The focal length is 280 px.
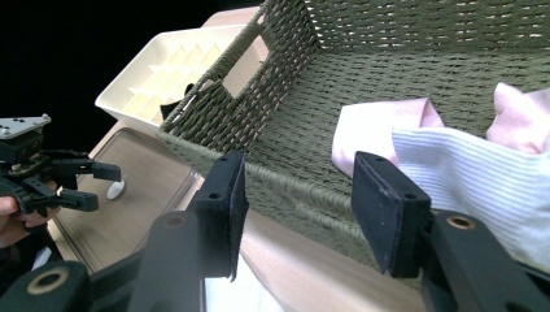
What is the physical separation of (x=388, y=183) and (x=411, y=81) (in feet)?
0.894

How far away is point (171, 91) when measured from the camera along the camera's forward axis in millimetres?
502

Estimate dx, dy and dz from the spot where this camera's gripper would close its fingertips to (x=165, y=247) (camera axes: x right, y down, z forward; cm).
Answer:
(-3.2, 1.3, -5.3)

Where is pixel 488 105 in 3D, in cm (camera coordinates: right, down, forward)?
(19.4, -4.4, 25.3)

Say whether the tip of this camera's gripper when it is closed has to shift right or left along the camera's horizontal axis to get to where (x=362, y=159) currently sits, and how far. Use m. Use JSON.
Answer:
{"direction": "right", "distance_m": 0.021}

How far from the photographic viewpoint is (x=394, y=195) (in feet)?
0.240

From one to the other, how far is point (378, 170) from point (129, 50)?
1.466m

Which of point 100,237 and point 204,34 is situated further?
point 204,34

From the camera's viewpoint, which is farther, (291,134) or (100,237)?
(100,237)

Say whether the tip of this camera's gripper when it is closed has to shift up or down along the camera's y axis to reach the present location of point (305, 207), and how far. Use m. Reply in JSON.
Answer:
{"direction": "down", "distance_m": 0.030}

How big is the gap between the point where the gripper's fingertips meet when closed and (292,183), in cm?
4.9

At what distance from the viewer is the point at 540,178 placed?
0.508ft

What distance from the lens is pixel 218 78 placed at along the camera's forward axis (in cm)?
29.8

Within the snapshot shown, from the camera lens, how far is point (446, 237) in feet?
0.207

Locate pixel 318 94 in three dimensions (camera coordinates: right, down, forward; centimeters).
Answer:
(5.7, -7.8, 36.4)

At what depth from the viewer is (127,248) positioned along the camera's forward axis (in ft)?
1.212

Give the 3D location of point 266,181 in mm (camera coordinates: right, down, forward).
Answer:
(-5, 17, 178)

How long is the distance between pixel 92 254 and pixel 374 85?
1.437 feet

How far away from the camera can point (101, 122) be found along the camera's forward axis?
1.269 metres

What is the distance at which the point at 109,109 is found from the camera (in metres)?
0.475

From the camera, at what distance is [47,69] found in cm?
108.1

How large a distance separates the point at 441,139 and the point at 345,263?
123 millimetres

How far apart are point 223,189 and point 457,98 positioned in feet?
0.918

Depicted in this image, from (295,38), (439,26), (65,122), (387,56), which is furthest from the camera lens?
(65,122)

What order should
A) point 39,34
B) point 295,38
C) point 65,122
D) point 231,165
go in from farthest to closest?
1. point 65,122
2. point 39,34
3. point 295,38
4. point 231,165

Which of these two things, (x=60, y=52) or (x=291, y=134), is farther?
(x=60, y=52)

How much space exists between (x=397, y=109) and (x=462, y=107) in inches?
2.31
